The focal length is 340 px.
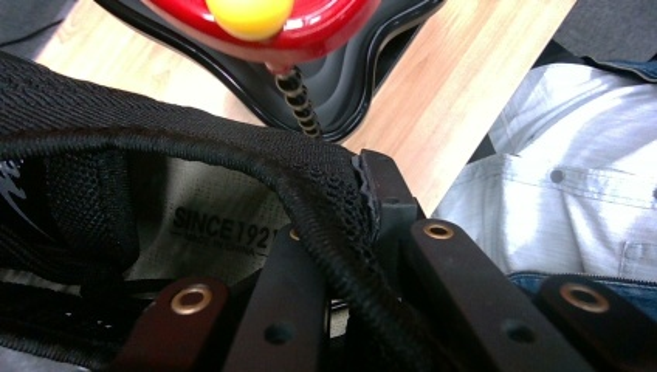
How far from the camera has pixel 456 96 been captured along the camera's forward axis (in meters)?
0.45

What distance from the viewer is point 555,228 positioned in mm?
408

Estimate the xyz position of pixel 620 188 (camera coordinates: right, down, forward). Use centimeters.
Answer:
(31.9, 0.3, 36.1)

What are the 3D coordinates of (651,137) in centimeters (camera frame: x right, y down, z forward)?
(36.9, -5.5, 37.9)

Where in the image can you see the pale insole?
(220, 225)

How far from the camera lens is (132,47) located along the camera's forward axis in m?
0.47

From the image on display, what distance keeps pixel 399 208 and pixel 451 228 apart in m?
0.01

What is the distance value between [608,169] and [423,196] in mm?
204

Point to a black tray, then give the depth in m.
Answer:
(349, 70), 0.346 m

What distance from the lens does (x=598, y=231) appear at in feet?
1.23

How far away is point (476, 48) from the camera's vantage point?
1.474 ft

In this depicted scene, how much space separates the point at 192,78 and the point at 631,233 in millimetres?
561

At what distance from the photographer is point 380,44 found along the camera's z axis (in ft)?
1.14

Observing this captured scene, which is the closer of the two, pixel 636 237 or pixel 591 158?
pixel 636 237

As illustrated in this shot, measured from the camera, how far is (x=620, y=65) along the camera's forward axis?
1.586 feet

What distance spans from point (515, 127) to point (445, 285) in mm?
520

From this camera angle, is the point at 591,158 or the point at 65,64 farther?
the point at 65,64

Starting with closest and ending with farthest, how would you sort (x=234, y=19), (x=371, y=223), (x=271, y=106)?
(x=371, y=223) < (x=234, y=19) < (x=271, y=106)

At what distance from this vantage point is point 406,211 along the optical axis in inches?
3.40

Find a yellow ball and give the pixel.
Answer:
[250, 14]
